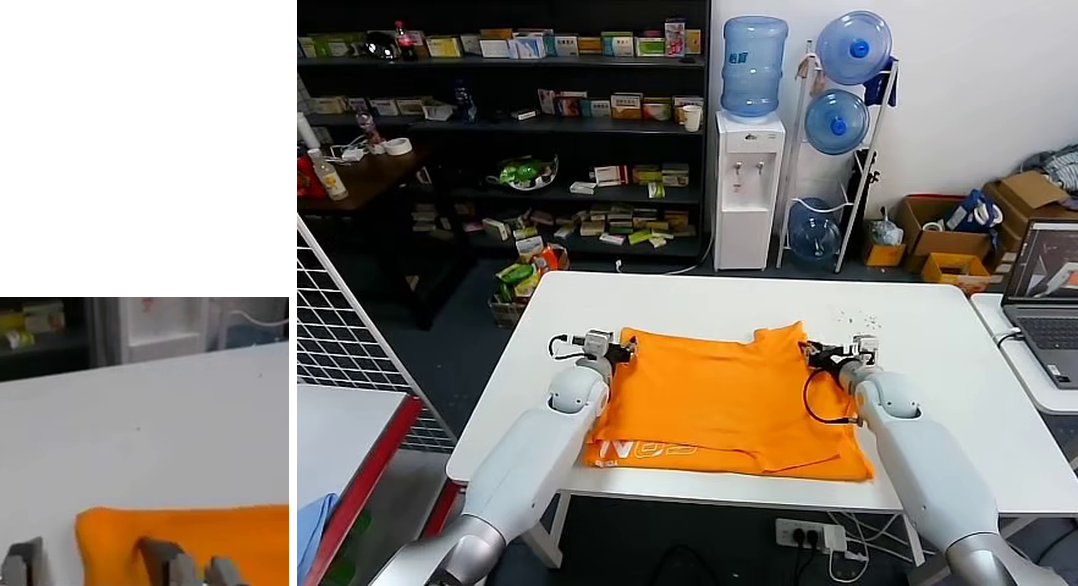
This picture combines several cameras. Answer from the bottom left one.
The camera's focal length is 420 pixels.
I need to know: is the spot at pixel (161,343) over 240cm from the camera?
nope

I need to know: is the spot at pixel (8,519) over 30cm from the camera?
nope

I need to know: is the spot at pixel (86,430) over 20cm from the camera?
yep

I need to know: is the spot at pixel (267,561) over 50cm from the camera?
nope

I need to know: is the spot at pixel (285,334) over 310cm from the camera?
nope

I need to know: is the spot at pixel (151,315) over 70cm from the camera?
yep

